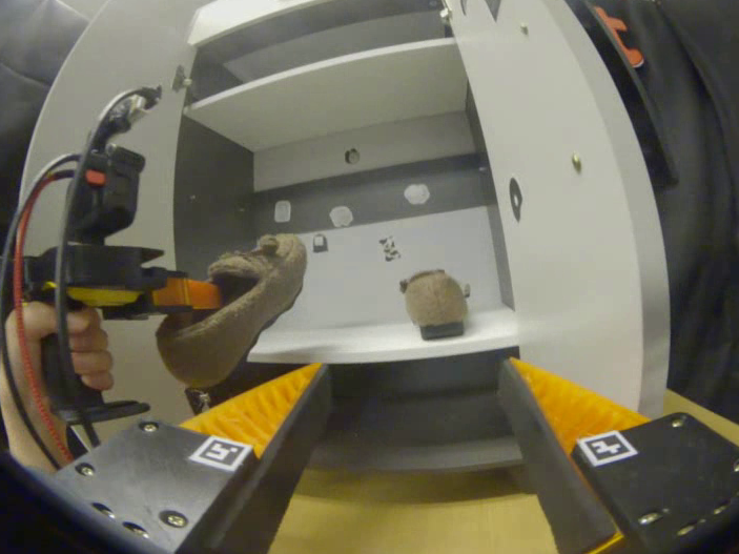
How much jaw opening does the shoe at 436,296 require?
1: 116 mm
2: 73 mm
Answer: 2
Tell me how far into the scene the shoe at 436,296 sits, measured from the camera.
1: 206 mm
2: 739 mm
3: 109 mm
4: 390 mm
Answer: 4
